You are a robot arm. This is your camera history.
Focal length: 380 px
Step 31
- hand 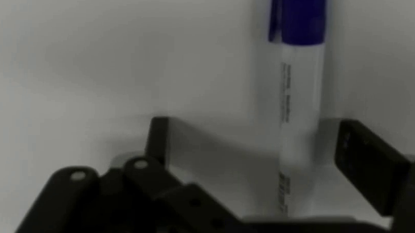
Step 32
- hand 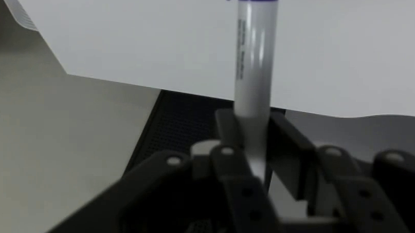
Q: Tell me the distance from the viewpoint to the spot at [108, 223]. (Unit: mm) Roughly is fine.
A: Depth: 93 mm.
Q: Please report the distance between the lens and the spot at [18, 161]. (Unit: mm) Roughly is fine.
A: That's 872 mm.
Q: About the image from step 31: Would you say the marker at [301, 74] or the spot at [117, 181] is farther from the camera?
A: That would be the marker at [301, 74].
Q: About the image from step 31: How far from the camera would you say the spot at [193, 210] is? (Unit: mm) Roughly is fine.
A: Its depth is about 93 mm.
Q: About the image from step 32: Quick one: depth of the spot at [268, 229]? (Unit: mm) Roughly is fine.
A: Close to 86 mm.
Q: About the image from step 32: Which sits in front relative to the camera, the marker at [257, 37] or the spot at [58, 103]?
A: The marker at [257, 37] is closer to the camera.
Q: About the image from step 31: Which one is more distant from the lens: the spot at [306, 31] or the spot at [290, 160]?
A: It's the spot at [290, 160].
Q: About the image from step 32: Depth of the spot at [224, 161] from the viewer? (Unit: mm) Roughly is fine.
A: 124 mm, roughly.
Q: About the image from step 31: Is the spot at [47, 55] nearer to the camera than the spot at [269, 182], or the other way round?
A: The spot at [47, 55], I think.
